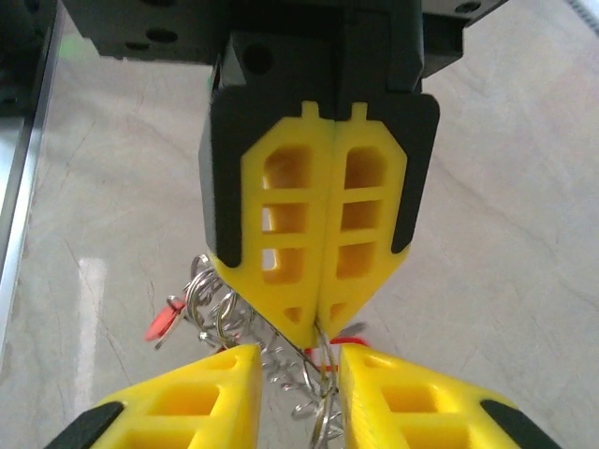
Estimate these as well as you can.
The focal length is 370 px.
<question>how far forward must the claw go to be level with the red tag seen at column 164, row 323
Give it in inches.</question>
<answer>5.1 in from the fingertips.</answer>
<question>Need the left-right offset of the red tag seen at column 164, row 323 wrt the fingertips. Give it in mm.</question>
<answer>93 mm left to line up with the red tag seen at column 164, row 323.</answer>
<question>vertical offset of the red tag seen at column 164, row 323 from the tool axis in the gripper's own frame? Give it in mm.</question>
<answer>The TCP, moving up or down in the gripper's own frame to center on the red tag seen at column 164, row 323, needs to go 100 mm down.</answer>
